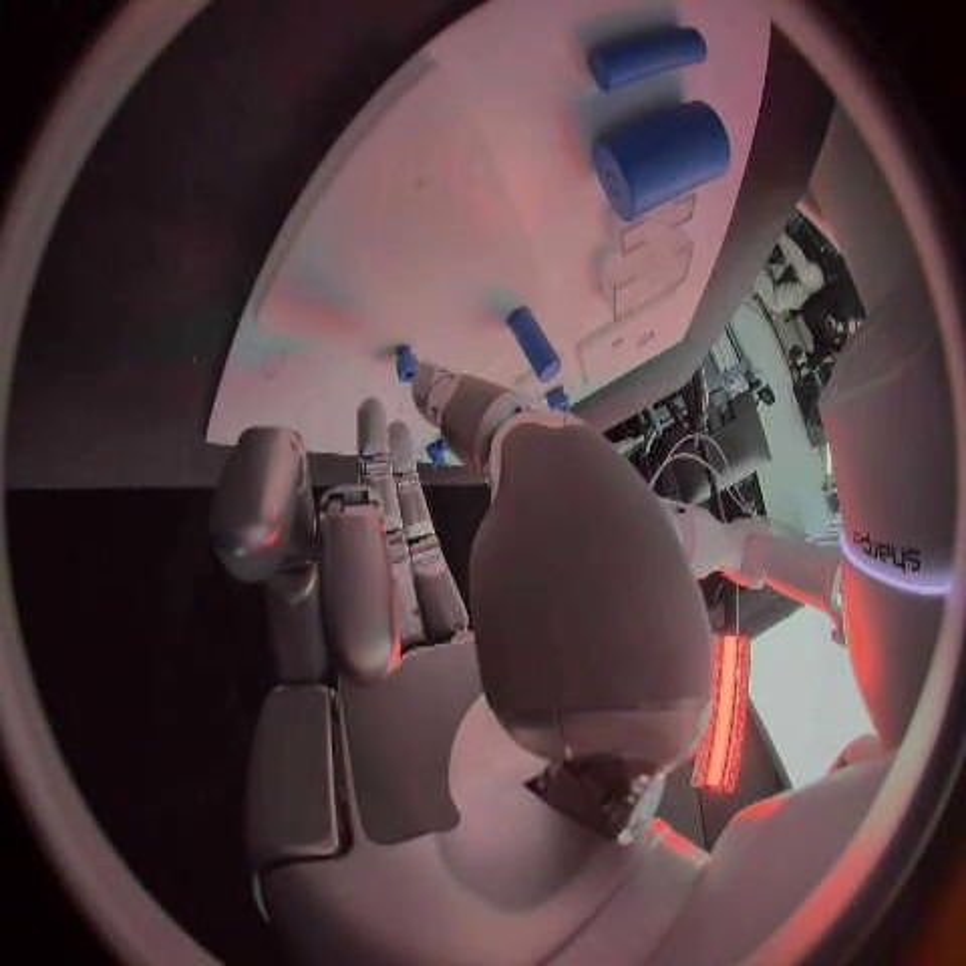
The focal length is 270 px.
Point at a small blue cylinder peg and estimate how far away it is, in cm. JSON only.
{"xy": [534, 343], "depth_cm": 14.5}
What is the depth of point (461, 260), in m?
0.12
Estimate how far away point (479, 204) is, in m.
0.10
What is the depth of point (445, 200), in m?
0.09
